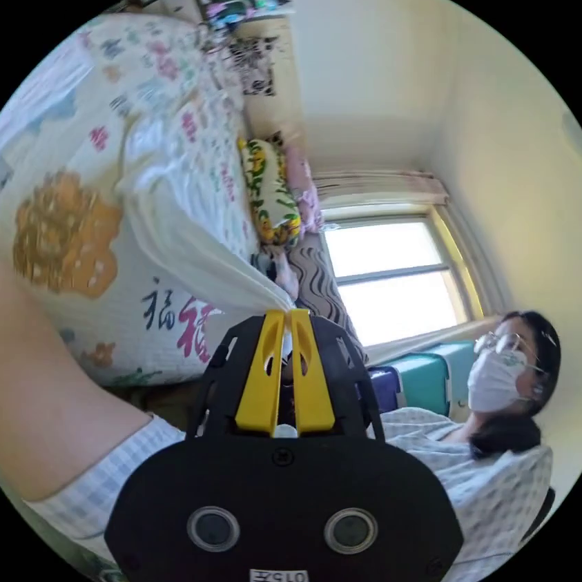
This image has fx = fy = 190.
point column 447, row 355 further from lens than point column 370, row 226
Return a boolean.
false
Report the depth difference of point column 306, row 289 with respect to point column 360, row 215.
approximately -66.6 cm
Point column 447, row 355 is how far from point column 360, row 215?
approximately 175.1 cm
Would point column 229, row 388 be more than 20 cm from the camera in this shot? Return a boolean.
false
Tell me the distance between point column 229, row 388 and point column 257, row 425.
approximately 1.9 cm
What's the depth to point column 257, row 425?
approximately 5.7 cm
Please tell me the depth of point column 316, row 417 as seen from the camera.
approximately 5.9 cm
